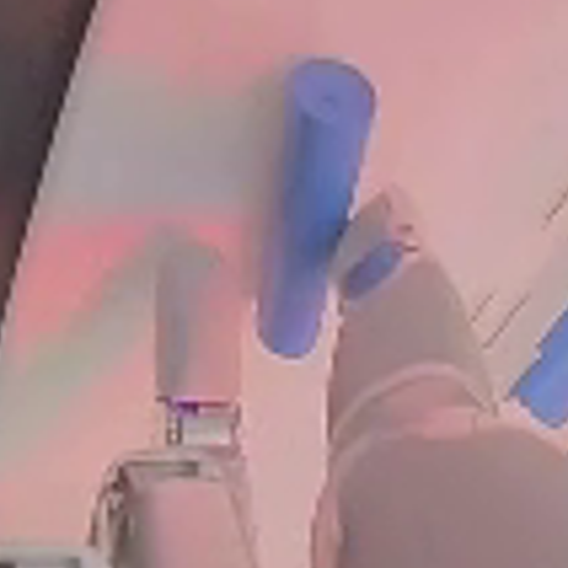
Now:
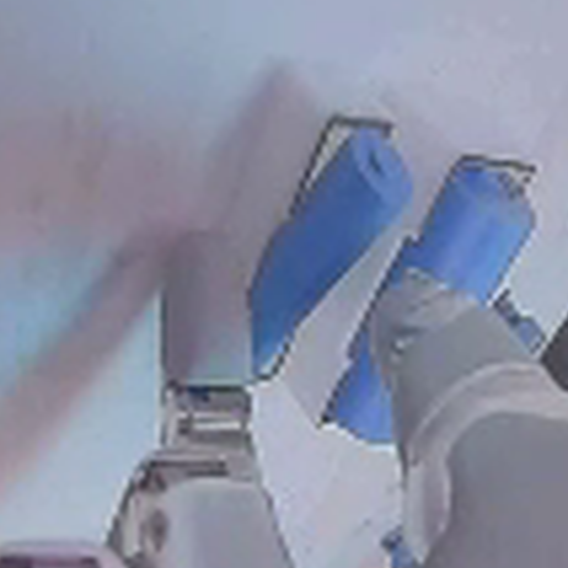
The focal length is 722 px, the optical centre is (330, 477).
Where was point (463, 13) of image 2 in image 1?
out of view
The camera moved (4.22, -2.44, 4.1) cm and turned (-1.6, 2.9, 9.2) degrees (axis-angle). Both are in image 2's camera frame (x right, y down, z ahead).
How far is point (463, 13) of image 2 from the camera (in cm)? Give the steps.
In image 1: out of view, so can't triangulate
Depth by eye ≈ 13.7 cm
